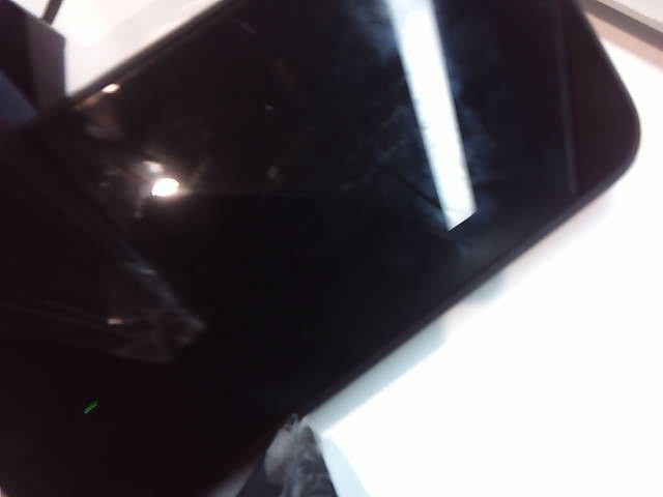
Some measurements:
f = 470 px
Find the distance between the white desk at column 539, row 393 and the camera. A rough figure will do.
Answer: 101 mm
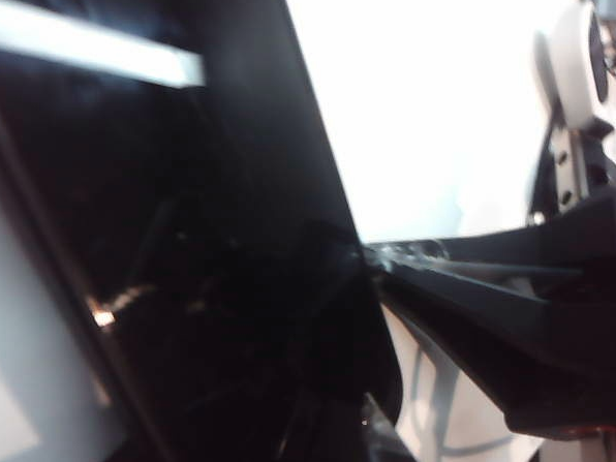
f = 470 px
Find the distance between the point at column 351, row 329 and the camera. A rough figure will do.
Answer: 137 mm
